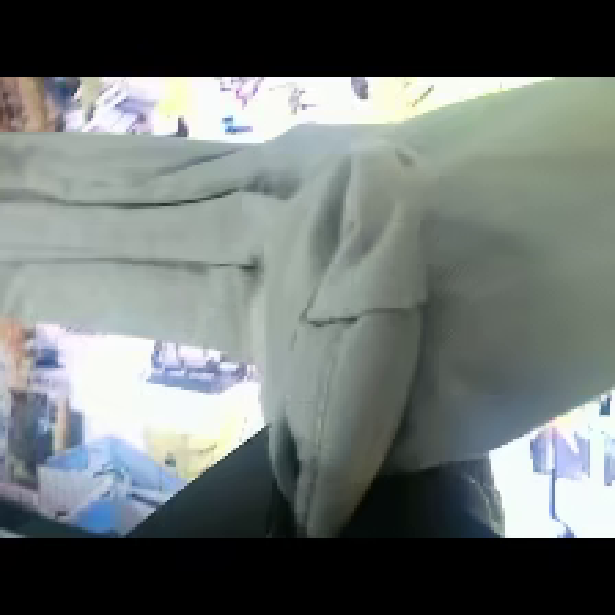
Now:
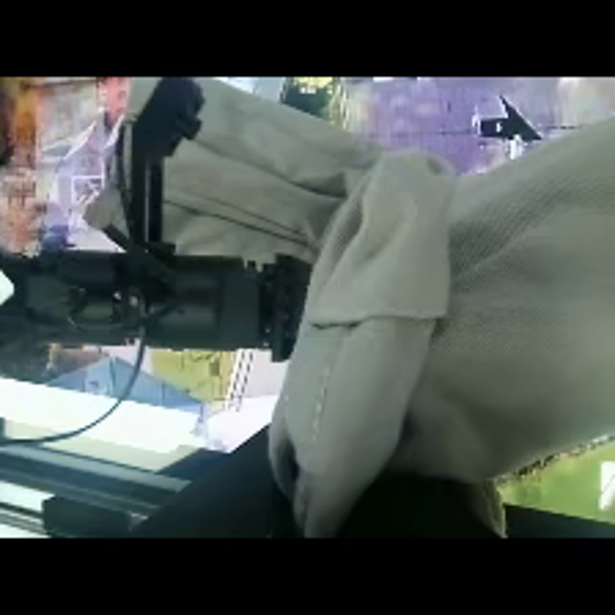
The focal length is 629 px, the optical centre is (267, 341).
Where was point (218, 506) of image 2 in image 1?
on the gripper
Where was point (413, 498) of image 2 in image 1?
on the gripper
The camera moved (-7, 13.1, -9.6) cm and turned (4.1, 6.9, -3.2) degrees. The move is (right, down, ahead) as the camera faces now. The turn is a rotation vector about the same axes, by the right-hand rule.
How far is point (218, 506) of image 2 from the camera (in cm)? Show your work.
In image 1: it moves with the camera, so can't triangulate
Depth ≈ 11.1 cm
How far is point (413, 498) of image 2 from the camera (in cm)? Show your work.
In image 1: it moves with the camera, so can't triangulate
Depth ≈ 11.5 cm
